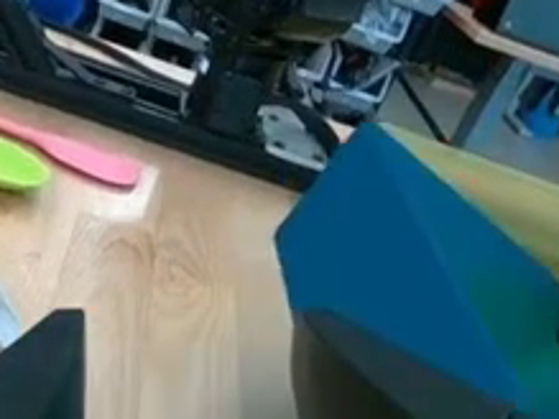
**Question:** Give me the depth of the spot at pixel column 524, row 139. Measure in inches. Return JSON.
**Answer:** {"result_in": 141.1}

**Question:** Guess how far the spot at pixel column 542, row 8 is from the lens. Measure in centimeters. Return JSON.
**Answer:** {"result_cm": 214.2}

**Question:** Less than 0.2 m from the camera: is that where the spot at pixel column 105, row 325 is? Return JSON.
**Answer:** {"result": false}

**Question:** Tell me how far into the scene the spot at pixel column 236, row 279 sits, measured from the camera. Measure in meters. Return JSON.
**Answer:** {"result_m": 0.459}

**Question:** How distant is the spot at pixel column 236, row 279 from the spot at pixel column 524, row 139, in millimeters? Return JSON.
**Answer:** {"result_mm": 3290}

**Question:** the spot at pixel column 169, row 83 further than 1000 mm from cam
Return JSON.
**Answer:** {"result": false}

